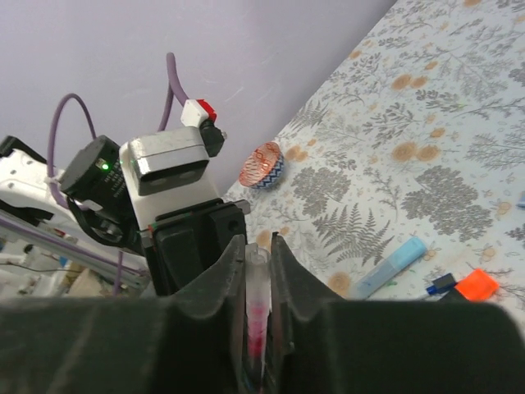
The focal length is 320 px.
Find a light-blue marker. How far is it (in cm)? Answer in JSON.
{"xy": [390, 267], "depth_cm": 40.5}
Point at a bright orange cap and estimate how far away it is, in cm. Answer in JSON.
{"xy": [476, 285], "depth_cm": 33.0}
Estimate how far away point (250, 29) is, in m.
0.745
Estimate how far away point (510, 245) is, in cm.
34.2
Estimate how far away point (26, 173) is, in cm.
39.6
